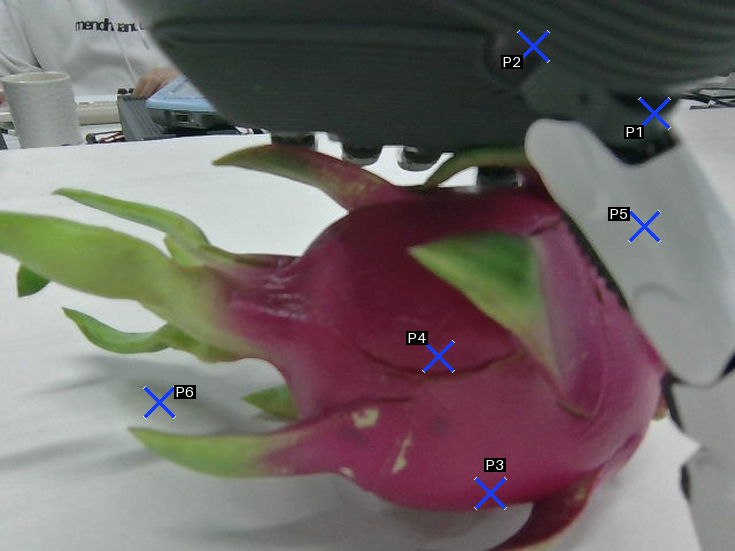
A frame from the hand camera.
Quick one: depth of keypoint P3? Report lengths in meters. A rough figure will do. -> Roughly 0.13 meters.
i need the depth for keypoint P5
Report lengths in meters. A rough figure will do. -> Around 0.07 meters.
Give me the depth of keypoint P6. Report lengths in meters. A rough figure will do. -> Estimated at 0.21 meters.
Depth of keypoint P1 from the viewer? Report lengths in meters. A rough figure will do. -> Somewhere near 0.07 meters.
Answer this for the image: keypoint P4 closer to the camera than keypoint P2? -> no
